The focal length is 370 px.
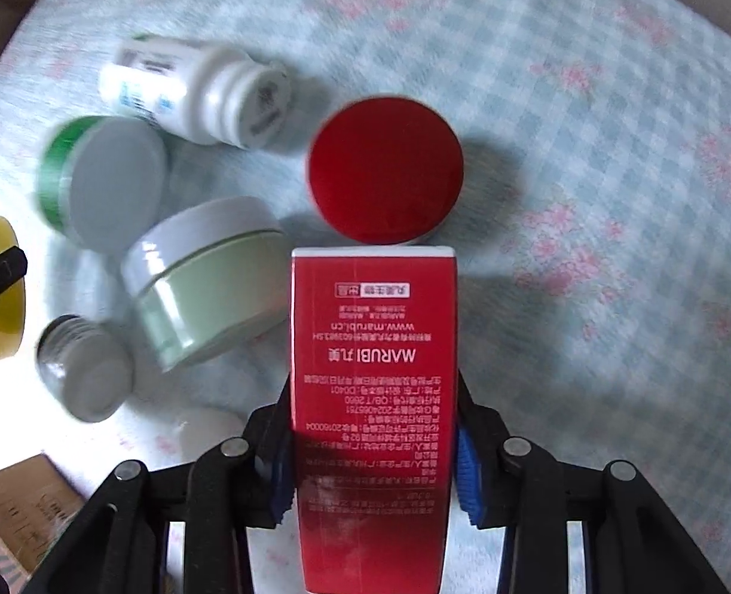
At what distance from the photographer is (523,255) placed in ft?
0.472

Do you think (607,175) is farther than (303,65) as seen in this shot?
No

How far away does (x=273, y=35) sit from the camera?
0.512 ft

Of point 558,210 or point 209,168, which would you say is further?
point 209,168

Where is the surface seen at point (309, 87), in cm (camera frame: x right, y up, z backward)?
(-2.7, 10.1, -15.5)

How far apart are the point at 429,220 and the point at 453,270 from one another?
0.039 metres

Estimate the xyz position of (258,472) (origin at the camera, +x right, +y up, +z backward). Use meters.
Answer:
(-0.024, -0.040, -0.073)

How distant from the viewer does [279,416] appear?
90mm

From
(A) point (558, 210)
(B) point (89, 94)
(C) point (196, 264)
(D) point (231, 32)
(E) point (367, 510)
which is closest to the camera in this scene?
(E) point (367, 510)

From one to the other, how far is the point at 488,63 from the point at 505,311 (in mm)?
116

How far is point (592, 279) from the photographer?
0.138 meters

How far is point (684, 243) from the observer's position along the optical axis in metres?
0.126

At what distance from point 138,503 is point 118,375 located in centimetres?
15.1

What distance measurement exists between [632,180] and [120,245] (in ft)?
0.841

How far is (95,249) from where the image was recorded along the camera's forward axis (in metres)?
0.145

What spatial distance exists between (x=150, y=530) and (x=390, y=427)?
6.1 cm

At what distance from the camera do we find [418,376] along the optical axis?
0.085 meters

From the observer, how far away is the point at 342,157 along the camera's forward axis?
120 millimetres

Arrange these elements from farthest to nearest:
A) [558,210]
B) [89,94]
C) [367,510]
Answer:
[89,94], [558,210], [367,510]

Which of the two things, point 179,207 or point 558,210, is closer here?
point 558,210

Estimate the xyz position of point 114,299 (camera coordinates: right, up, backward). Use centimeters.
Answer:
(-15.6, -0.3, -18.9)

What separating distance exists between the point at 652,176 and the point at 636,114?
0.109 ft

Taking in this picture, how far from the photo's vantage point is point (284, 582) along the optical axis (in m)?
0.180
